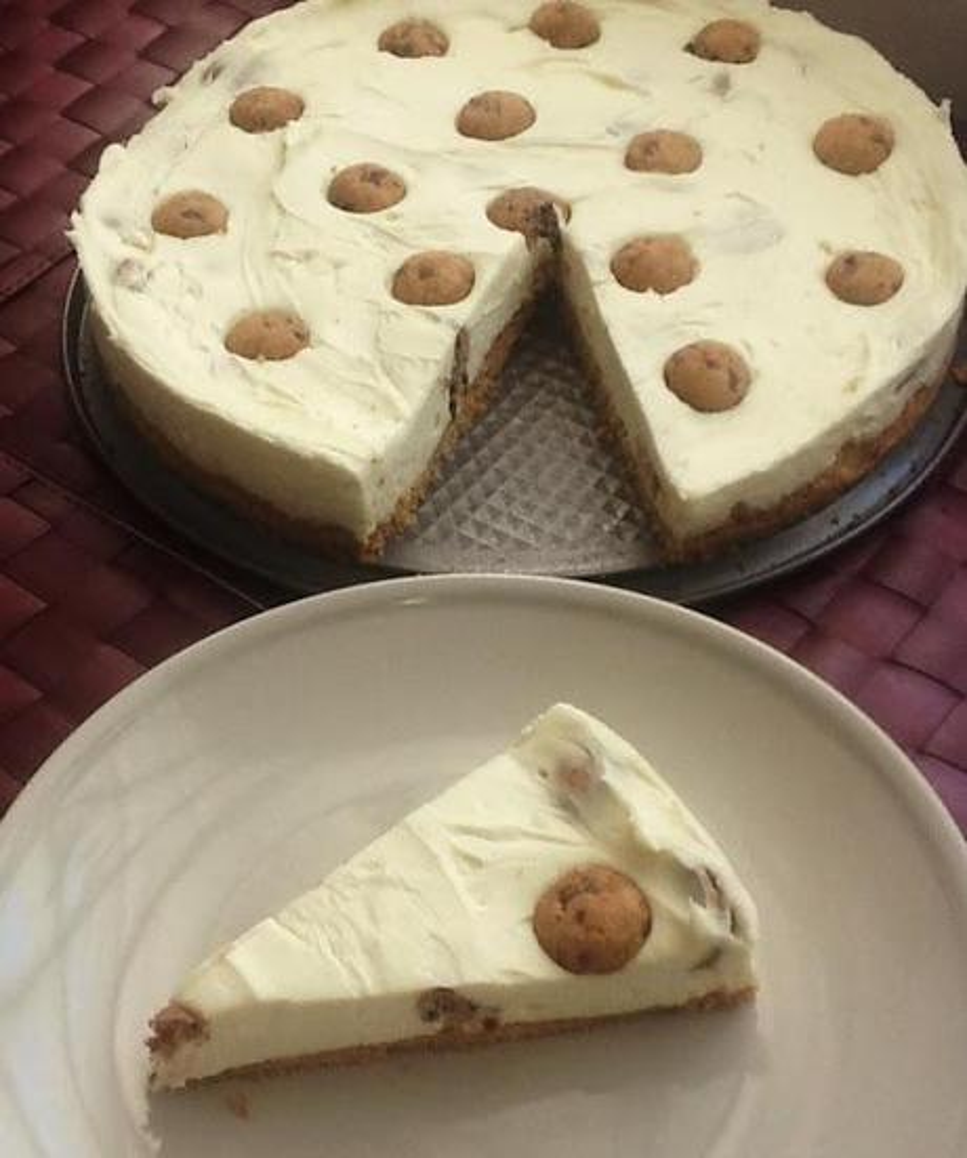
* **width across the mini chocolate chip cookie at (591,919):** 23mm
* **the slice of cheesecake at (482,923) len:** 119mm
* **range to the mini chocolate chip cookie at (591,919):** 545mm
